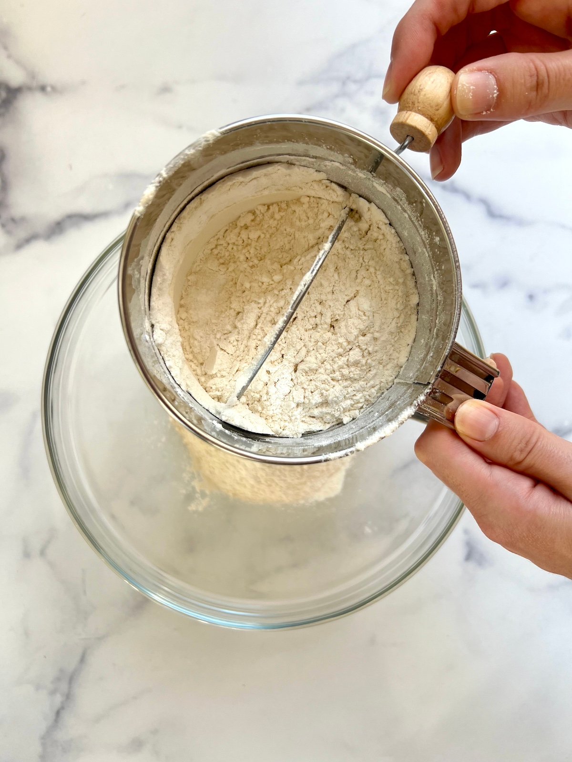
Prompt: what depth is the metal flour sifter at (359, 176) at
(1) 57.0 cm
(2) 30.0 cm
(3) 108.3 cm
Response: (2) 30.0 cm

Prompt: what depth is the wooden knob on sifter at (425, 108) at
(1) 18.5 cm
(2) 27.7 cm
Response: (2) 27.7 cm

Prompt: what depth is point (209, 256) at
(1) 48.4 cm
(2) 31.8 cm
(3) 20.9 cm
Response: (2) 31.8 cm

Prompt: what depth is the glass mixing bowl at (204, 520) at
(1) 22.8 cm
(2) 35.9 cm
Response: (2) 35.9 cm

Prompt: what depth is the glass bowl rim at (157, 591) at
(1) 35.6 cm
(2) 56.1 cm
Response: (1) 35.6 cm

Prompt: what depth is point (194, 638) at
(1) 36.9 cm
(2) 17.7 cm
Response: (1) 36.9 cm

